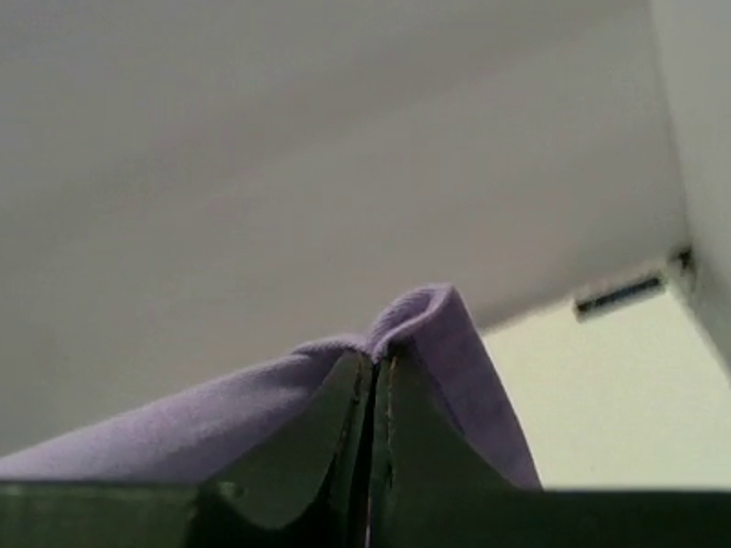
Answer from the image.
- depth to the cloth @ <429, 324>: 14.6 centimeters
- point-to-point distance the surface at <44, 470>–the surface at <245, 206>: 62.9 centimeters
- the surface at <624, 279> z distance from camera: 86.7 centimeters
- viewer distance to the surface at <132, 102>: 72.0 centimeters
